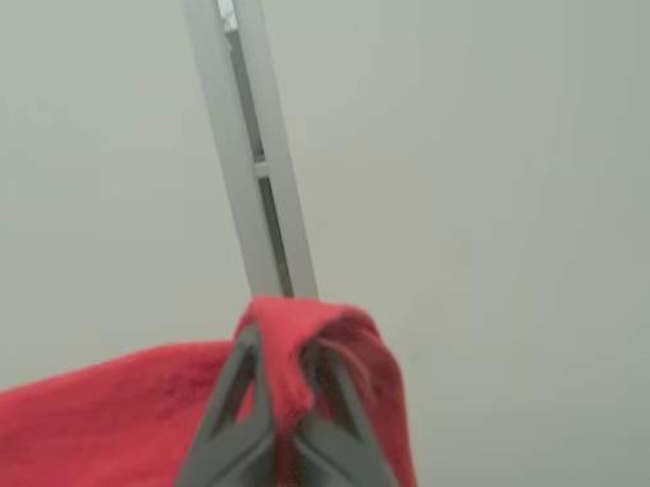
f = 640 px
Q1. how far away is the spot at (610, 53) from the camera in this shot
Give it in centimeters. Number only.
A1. 64.0

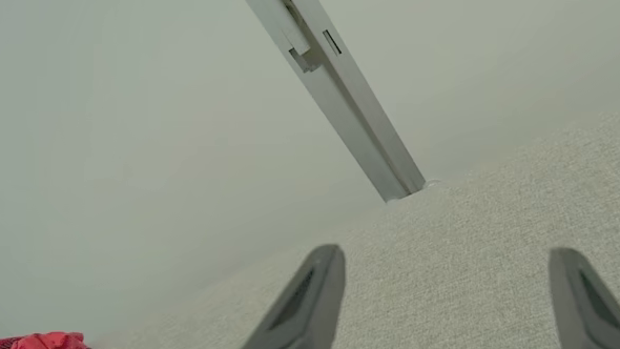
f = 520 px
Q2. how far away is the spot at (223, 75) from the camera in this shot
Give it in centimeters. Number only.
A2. 78.2

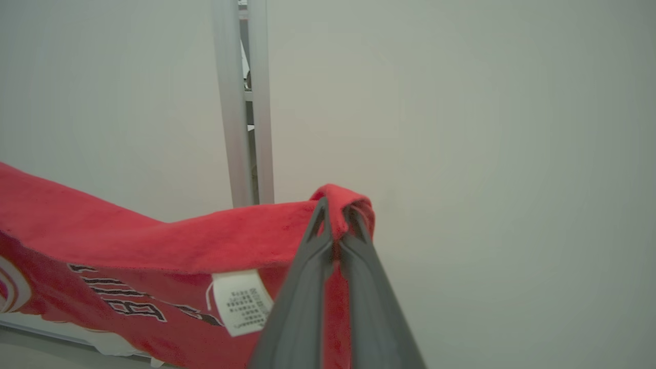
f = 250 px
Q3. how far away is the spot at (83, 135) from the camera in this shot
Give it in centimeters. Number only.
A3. 49.8

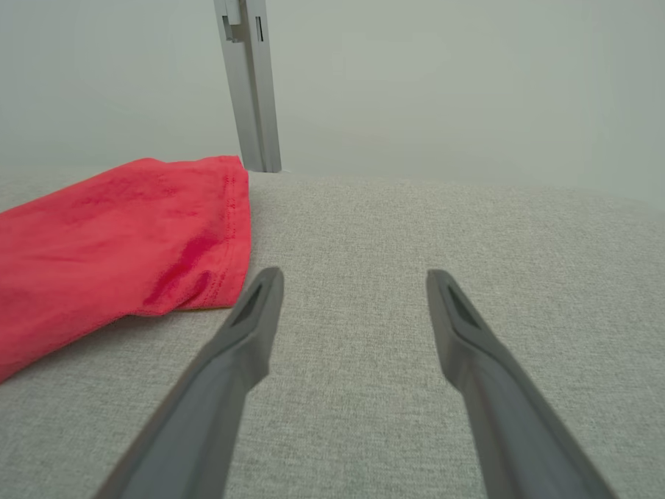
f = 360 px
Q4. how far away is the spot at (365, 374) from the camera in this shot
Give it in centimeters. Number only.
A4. 19.1

